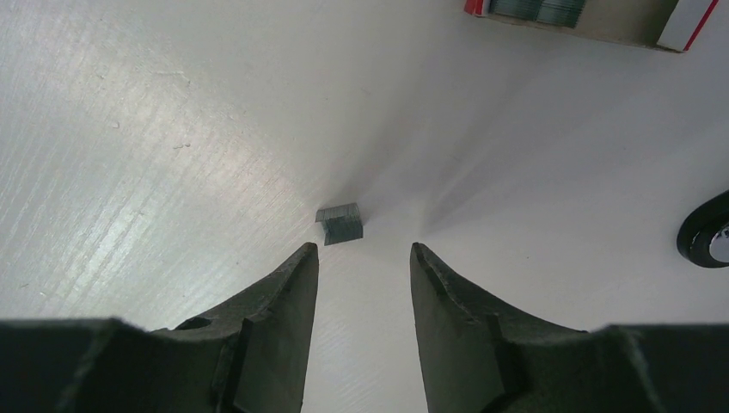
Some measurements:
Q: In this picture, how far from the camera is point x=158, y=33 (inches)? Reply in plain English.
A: In this image, the depth of point x=158, y=33 is roughly 4 inches.
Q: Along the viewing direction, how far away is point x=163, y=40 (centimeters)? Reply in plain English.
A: Point x=163, y=40 is at a depth of 11 centimeters.
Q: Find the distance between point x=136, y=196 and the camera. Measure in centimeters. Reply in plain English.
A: The depth of point x=136, y=196 is 14 centimeters.
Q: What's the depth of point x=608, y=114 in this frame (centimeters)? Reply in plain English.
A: Point x=608, y=114 appears at a camera distance of 13 centimeters.
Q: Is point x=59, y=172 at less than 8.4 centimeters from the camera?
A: No
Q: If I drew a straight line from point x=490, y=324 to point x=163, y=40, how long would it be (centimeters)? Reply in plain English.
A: Point x=163, y=40 lies at a distance from point x=490, y=324 of about 12 centimeters.
